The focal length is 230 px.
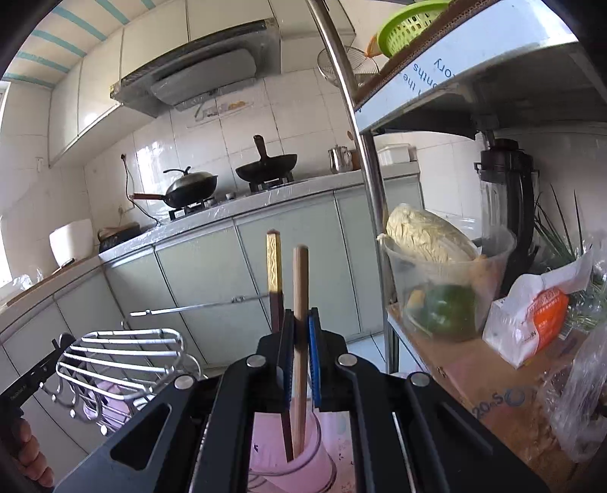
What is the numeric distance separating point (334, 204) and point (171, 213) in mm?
809

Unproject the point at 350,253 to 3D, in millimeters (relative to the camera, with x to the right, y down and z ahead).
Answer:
(193, -19, 927)

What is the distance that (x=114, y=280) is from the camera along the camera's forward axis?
2.881 feet

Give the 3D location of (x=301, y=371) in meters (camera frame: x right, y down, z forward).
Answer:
(-0.001, 0.060, 0.113)

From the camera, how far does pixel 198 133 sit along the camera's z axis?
122.5 cm

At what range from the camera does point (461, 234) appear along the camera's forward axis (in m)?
0.340

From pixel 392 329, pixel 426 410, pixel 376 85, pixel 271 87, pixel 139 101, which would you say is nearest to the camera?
pixel 426 410

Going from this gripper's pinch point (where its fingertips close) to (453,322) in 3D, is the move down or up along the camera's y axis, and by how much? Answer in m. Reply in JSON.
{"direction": "down", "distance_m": 0.062}

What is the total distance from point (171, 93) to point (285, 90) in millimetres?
706

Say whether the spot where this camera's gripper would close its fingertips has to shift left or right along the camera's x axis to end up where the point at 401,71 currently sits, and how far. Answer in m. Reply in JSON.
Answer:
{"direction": "right", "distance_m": 0.107}

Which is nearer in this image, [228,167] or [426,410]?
[426,410]

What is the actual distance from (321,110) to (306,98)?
0.129 m

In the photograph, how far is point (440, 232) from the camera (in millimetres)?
337

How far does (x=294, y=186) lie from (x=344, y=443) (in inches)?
31.15

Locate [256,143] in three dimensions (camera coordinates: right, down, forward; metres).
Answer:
(-0.167, -0.415, 0.762)

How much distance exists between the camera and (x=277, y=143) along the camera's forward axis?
1294 millimetres

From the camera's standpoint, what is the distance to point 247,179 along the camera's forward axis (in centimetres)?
106.9

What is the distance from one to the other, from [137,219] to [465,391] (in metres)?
1.830

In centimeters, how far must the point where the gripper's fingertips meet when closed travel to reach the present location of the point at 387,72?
28.9

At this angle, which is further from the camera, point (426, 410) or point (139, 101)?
point (139, 101)

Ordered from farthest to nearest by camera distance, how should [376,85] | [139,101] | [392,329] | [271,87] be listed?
[271,87] → [139,101] → [392,329] → [376,85]

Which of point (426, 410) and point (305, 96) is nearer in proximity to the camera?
point (426, 410)

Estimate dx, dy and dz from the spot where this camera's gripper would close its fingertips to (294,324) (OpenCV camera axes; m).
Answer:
(-0.005, -0.004, -0.019)

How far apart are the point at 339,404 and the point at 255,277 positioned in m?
0.886

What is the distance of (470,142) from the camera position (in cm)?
48.5

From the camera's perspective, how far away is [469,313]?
283 mm

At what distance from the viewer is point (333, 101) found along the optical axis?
4.026 feet
